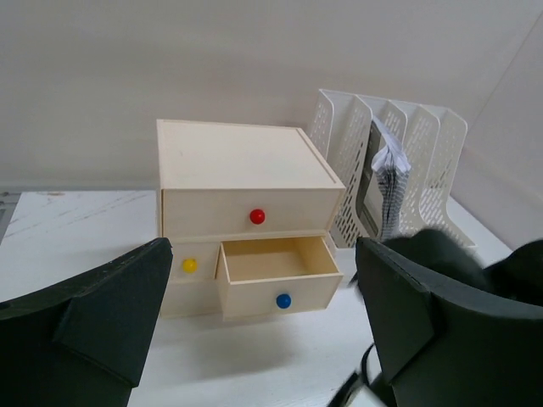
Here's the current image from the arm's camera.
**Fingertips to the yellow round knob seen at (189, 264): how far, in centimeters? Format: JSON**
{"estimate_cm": 30.0}

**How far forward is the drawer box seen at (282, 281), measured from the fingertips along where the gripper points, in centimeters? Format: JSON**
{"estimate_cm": 10.1}

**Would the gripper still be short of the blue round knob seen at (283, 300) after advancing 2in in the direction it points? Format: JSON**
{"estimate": true}

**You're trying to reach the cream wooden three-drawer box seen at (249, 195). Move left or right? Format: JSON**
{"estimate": "left"}

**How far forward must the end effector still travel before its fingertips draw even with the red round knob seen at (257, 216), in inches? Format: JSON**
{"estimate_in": 6.5}

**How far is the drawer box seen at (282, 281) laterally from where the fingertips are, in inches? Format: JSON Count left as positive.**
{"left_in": -0.6}

